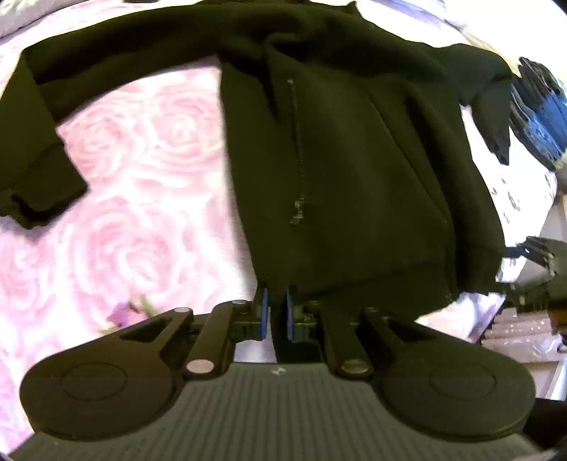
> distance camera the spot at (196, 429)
About 0.041 m
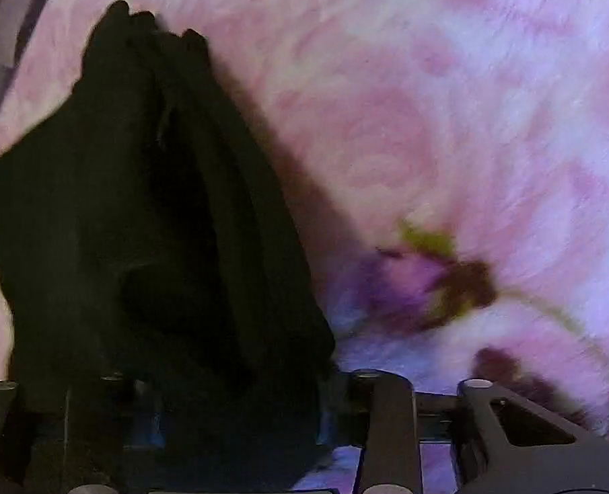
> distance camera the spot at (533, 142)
About 0.147 m
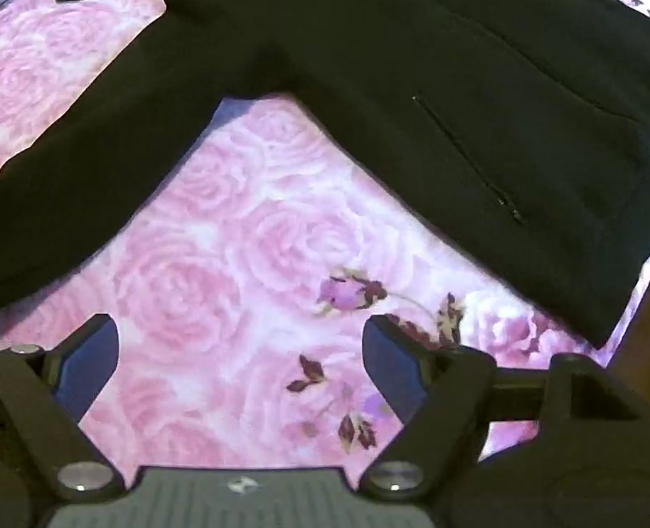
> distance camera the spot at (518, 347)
About 0.384 m
